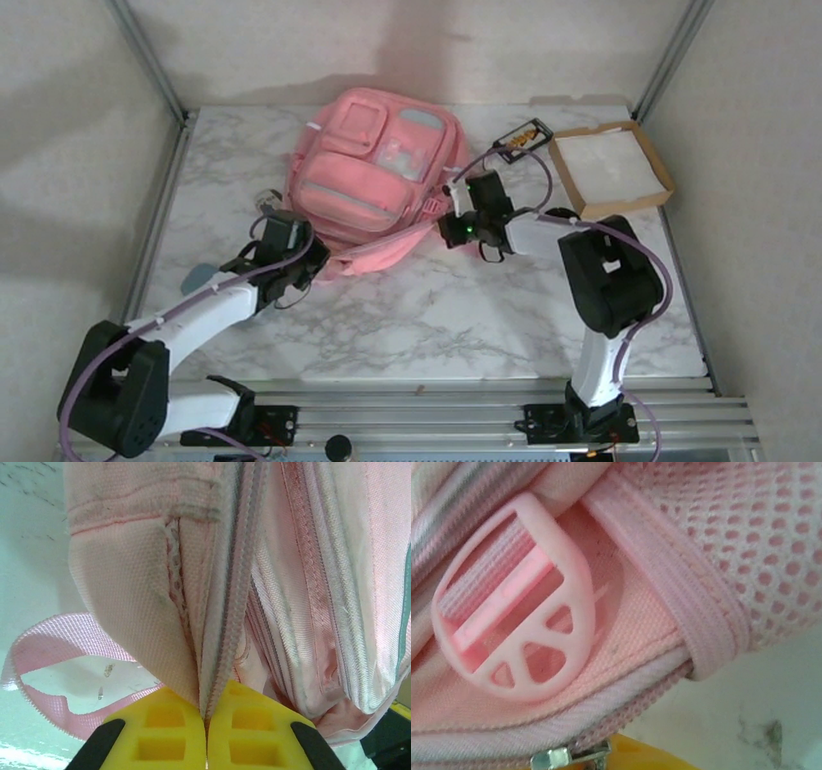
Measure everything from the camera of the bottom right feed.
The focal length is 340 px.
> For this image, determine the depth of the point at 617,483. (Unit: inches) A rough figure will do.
Close to 3 inches.
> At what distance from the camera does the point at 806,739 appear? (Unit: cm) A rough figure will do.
It's 11 centimeters away.
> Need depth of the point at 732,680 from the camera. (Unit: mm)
Its depth is about 116 millimeters.
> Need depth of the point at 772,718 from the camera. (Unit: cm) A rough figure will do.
Its depth is about 11 centimeters.
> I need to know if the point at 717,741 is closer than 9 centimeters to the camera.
No
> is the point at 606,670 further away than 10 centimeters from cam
No
